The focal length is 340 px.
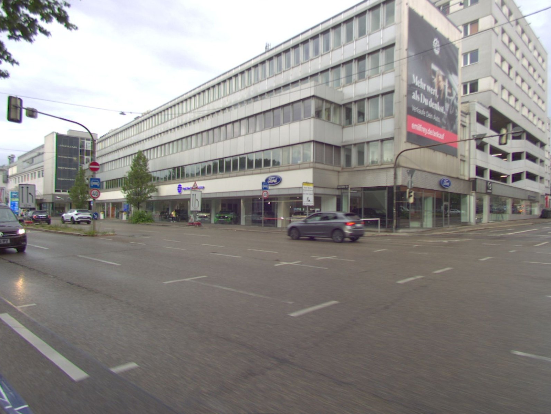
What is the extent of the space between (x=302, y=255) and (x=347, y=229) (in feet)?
16.7

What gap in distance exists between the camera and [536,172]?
2114 inches

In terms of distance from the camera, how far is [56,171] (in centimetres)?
7821

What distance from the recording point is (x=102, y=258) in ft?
34.8

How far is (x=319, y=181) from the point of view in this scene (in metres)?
27.8

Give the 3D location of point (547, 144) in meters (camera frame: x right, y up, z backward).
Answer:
(45.15, 10.11, -58.38)

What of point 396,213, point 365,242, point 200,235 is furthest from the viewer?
point 396,213

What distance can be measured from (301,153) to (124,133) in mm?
52066

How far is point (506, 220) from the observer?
42341 mm

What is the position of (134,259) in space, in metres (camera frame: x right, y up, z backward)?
(-4.34, -1.56, -10.43)

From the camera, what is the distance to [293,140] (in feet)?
94.4

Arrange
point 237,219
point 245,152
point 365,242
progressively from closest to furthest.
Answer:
point 365,242
point 245,152
point 237,219

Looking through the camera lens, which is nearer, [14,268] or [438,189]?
[14,268]

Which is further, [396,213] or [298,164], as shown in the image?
[298,164]

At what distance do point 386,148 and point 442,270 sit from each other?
68.1 ft

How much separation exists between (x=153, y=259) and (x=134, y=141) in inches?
2437

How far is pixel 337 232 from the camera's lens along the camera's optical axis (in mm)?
16063

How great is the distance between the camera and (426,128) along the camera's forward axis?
28.5 metres

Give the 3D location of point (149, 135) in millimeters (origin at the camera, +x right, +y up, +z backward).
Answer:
(-22450, 12382, -60338)

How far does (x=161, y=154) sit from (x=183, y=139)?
5.90 metres

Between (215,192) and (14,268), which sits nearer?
(14,268)

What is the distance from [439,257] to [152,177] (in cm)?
4261

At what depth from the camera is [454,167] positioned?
32.6 m
